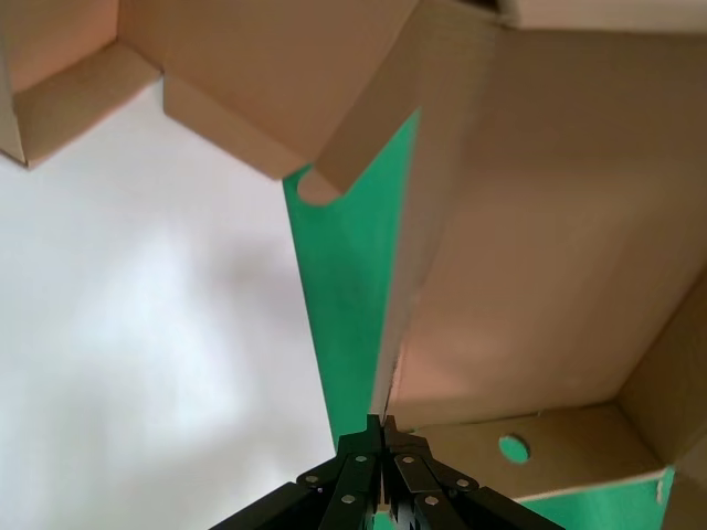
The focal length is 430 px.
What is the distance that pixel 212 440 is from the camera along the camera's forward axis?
32.0 cm

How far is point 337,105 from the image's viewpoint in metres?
0.431

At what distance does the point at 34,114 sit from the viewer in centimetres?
34.9

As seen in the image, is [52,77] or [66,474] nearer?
[66,474]

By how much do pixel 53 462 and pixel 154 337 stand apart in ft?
0.323

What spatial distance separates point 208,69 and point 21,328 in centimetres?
28.7

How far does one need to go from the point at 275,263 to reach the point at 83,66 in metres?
0.250

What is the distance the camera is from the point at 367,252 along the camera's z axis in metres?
0.479

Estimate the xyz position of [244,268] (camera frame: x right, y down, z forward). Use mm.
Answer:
(-101, 1, 394)

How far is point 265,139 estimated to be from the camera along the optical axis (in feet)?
1.535

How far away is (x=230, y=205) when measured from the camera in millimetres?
414

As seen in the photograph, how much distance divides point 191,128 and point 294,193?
0.389 feet

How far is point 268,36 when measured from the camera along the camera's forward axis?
392mm

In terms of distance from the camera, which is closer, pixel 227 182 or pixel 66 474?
pixel 66 474

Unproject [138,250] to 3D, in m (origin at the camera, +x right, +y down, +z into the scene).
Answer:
(-0.176, -0.014, 0.349)

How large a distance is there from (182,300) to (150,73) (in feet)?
0.792

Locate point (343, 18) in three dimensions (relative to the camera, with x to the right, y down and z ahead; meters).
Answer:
(-0.011, -0.215, 0.369)

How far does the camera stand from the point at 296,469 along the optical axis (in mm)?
343

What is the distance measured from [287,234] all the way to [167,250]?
0.386 ft

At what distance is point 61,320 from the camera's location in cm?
30.0

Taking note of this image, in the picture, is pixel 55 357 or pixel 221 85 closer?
pixel 55 357
